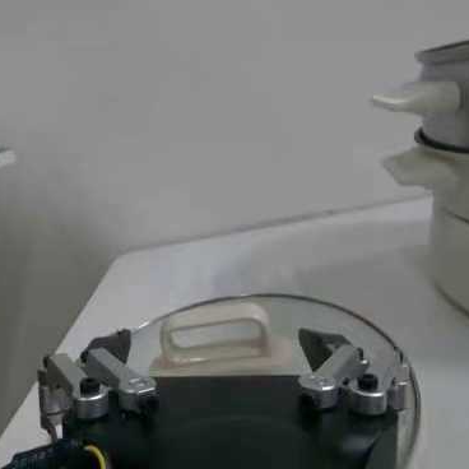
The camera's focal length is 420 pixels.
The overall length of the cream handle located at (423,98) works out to 7 centimeters.
